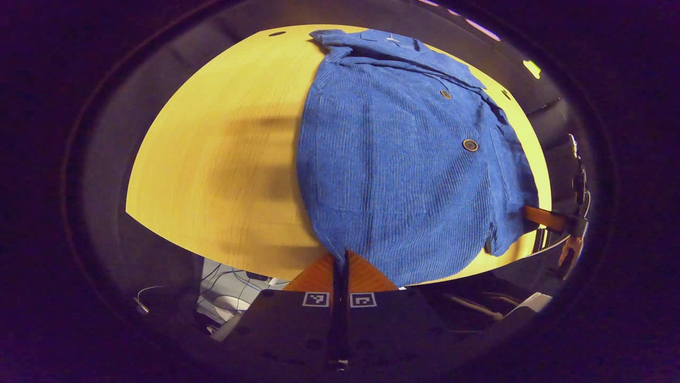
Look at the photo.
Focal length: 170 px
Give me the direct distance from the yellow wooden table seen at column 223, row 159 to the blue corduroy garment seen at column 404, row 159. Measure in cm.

It's about 19.7 cm.

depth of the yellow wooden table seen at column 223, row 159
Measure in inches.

6.1 in, roughly.

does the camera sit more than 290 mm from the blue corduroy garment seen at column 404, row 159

No.

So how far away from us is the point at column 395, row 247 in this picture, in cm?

Roughly 14.0 cm from the viewpoint.

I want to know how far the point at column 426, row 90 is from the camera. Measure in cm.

Approximately 18.2 cm.

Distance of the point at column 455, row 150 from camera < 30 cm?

Yes.

